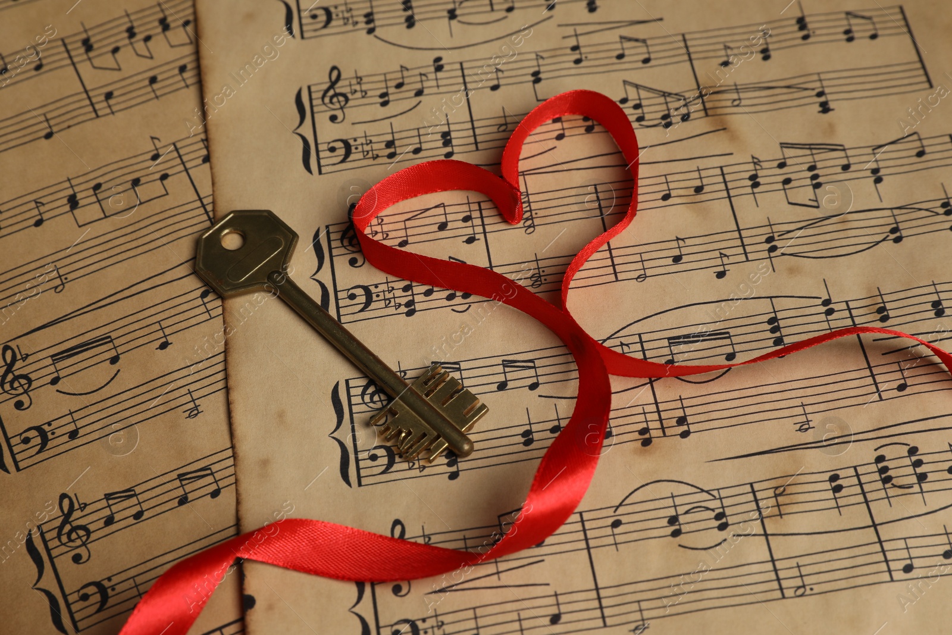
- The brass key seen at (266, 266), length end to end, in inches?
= 3.5
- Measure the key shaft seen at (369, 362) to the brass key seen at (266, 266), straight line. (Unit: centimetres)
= 4.1
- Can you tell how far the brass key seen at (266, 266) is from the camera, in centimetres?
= 25.5
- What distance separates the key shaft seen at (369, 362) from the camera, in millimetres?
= 241
